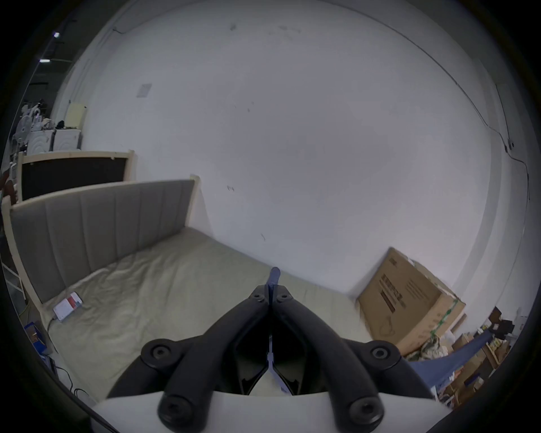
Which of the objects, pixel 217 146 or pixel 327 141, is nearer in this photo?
pixel 327 141

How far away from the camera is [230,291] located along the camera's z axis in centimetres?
72.0

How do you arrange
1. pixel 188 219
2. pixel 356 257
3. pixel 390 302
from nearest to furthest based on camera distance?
pixel 390 302
pixel 356 257
pixel 188 219

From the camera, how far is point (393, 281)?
802 millimetres

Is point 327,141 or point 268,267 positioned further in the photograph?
point 268,267

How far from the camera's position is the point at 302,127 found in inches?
35.16

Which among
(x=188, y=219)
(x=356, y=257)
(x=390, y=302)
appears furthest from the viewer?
(x=188, y=219)

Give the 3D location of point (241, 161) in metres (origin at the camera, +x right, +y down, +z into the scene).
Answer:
(-0.196, -0.369, 0.999)

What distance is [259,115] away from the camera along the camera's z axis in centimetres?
90.9

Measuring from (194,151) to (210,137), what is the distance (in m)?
0.162

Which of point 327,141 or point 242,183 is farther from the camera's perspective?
point 242,183

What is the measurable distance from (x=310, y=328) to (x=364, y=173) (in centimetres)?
107.2

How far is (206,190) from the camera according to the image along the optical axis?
1075 millimetres

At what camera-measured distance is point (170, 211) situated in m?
0.856

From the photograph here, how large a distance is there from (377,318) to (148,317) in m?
1.236

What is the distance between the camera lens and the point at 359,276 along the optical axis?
1.058 m

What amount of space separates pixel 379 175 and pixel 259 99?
3.099ft

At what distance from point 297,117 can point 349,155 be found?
0.407 meters

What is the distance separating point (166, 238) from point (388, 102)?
179.2 cm

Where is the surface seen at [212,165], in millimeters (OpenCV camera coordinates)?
(-404, -359, 1030)

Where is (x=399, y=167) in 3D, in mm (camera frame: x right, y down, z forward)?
(893, -345, 834)

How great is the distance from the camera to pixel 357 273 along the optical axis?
1.054 metres

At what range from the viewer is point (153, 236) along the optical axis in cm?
75.3
